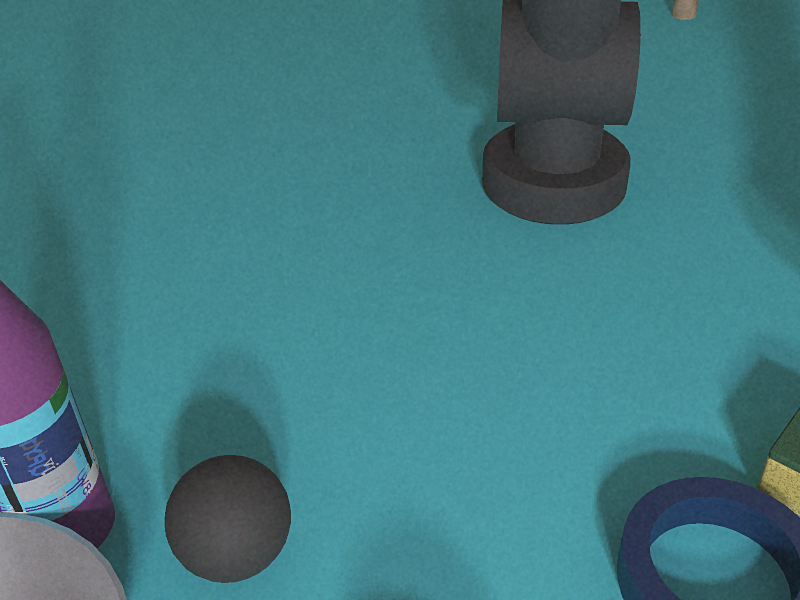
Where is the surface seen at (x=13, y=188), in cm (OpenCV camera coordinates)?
(-34.8, -10.0, 81.2)

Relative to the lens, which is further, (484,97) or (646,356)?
(484,97)

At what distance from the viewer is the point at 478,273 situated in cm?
69.7

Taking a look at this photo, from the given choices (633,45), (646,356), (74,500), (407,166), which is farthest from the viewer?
(407,166)

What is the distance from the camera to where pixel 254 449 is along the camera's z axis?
56.5 centimetres

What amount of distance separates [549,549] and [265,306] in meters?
0.28

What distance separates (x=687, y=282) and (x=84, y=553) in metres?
0.46

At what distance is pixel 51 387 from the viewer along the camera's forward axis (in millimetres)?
443

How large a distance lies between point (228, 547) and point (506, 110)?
40.4 centimetres

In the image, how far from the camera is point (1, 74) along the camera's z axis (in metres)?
1.00

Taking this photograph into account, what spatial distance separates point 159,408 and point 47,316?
142 mm

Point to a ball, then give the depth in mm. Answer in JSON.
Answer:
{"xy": [227, 518], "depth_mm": 453}

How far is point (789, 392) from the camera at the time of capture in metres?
0.59

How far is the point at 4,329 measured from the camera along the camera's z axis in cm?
41.5

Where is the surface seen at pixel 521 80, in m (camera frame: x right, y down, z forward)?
(0.091, -0.165, 0.679)

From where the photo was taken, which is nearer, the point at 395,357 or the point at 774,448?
the point at 774,448

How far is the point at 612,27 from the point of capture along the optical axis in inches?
26.04

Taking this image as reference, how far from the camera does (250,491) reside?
46.2 centimetres
